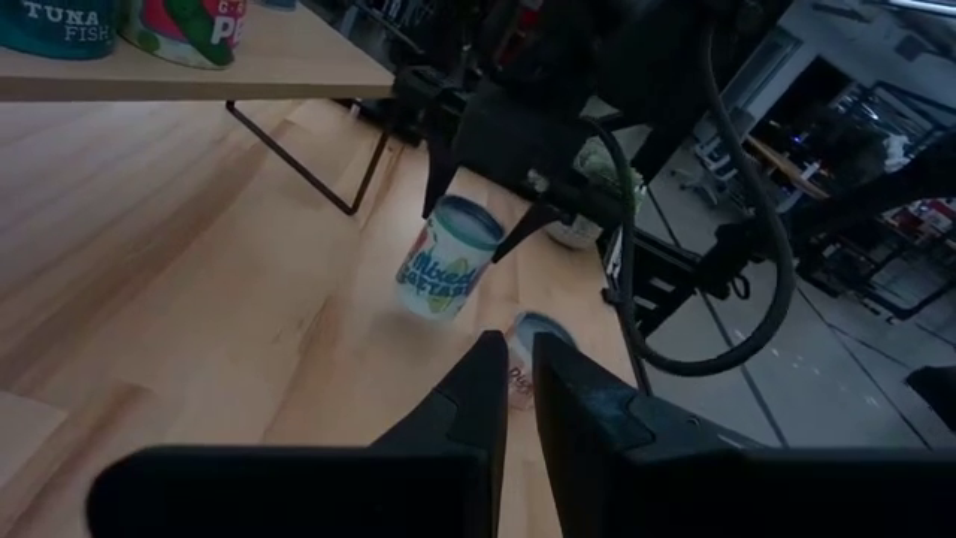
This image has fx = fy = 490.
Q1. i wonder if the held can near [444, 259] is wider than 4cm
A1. yep

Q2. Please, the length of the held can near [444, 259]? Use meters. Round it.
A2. 0.10

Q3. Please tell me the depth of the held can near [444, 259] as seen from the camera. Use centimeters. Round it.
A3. 37

